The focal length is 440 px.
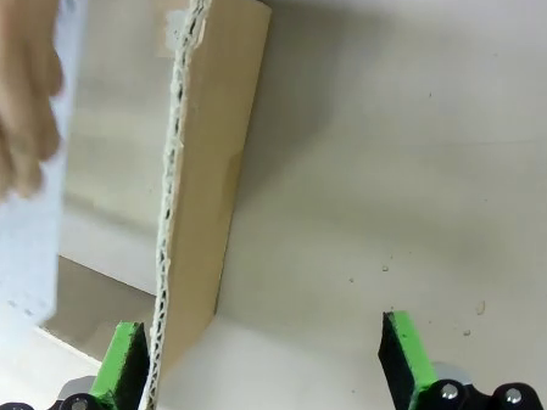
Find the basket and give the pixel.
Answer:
[14,256]

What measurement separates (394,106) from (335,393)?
22.9cm

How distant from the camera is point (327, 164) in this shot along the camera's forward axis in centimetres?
29.2

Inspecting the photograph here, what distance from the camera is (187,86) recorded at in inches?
7.52

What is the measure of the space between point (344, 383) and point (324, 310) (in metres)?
0.07

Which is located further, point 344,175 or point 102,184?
point 102,184

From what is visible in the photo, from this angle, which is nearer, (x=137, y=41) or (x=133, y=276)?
(x=137, y=41)

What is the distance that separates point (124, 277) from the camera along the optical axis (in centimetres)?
37.0

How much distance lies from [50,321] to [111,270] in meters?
0.09

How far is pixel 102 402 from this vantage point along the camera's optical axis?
9.7cm

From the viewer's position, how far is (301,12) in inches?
10.59

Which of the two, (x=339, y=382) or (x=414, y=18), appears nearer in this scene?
(x=414, y=18)

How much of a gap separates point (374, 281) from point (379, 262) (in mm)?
15

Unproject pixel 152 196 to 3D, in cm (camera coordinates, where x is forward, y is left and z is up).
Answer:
(33.8, 9.5, 0.7)

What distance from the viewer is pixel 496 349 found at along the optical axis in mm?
287

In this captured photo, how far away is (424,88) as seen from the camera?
259mm

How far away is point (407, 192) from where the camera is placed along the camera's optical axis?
280mm

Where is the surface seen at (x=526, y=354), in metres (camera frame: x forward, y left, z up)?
(0.280, -0.191, -0.111)
